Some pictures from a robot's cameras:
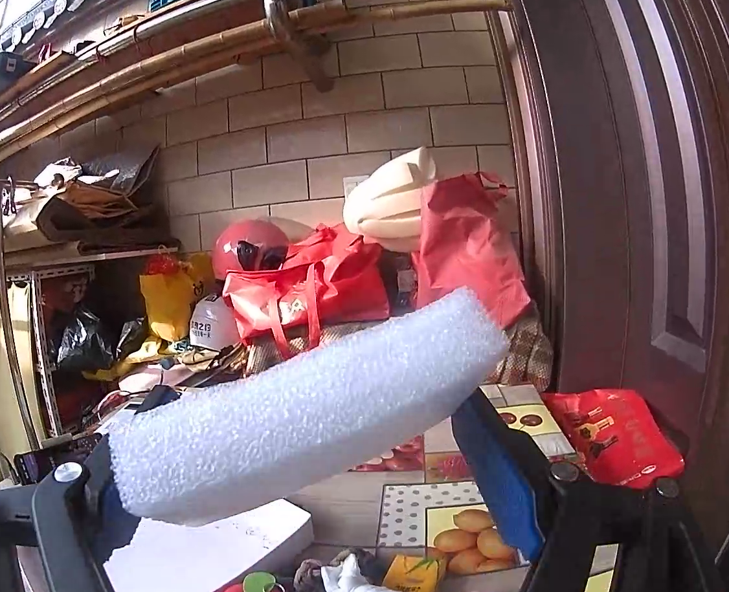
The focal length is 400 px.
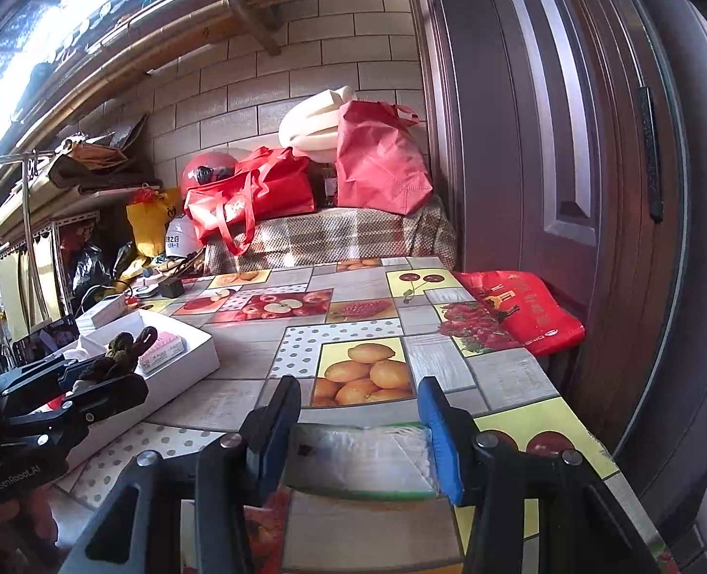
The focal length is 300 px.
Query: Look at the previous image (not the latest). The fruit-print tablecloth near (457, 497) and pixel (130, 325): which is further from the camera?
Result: Pixel (130, 325) is more distant.
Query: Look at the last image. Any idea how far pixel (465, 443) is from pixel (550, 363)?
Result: About 62.2 centimetres.
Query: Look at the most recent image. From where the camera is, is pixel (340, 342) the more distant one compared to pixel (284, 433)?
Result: yes
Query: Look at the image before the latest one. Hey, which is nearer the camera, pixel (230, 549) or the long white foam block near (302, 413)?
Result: The long white foam block near (302, 413) is the nearer one.
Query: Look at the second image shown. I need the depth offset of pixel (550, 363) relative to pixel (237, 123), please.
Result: -51.0 centimetres.
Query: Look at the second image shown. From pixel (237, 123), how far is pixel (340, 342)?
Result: I get 111.1 centimetres.
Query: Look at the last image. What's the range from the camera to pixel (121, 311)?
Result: Pixel (121, 311) sits about 55.6 centimetres away.
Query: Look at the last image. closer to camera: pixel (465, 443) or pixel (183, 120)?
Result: Pixel (465, 443) sits closer.
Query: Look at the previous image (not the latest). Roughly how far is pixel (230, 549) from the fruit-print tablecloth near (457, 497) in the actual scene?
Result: Somewhere around 29.1 centimetres.
